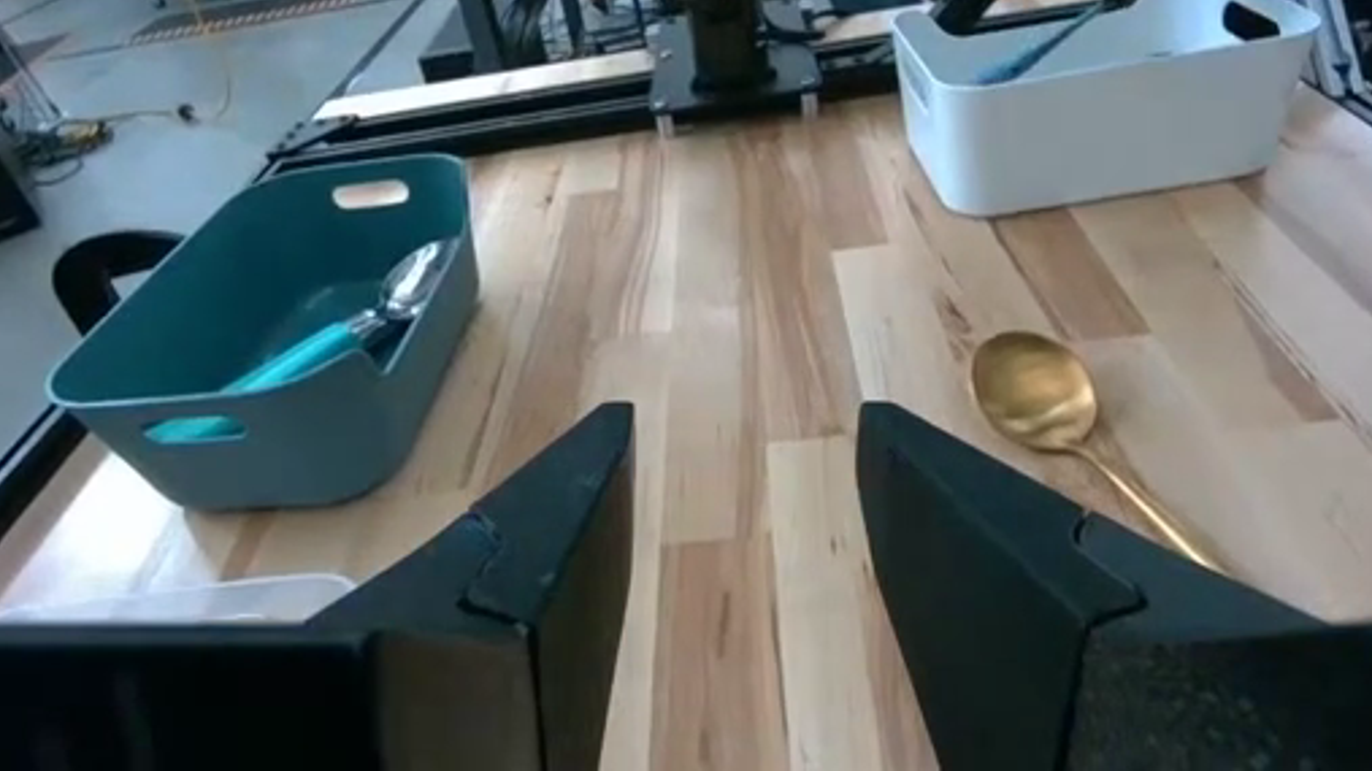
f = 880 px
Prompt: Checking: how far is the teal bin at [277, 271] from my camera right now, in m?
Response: approx. 0.518 metres

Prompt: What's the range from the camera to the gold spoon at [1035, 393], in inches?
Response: approx. 14.2 inches

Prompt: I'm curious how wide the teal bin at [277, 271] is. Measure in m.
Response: approx. 0.215 metres

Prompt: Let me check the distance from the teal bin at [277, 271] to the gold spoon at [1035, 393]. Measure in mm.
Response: approx. 419 millimetres

